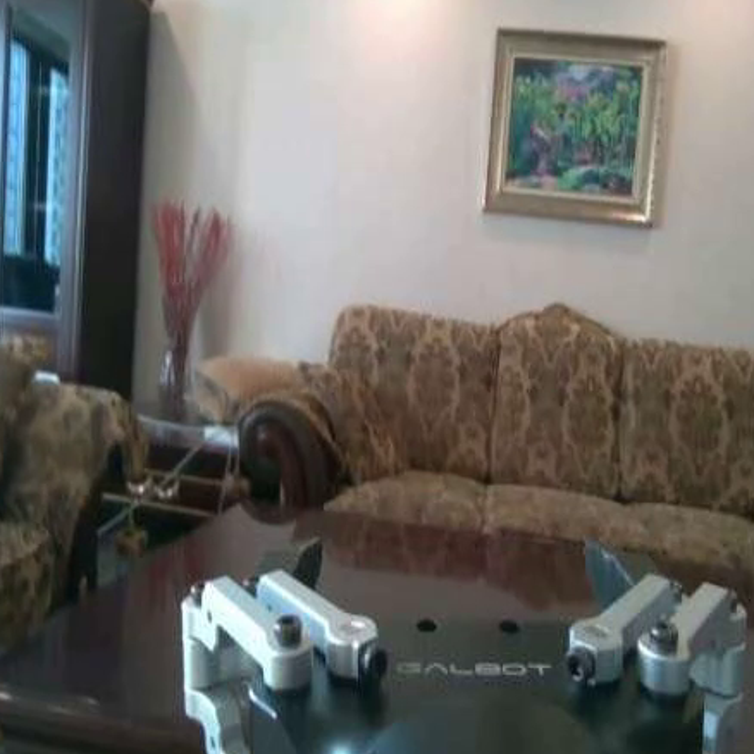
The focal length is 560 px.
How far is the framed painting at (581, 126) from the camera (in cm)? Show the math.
True size ≈ 78.6 cm
Edges: (493, 120), (659, 133)
Apparent size = √((659 - 493)² + (133 - 120)²) = 167 px
Depth = focal length × true size / apparent size = 560 × 78.6 / 167 = 263.6 cm
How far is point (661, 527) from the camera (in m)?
1.92
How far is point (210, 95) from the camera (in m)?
2.95
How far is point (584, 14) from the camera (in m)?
2.70
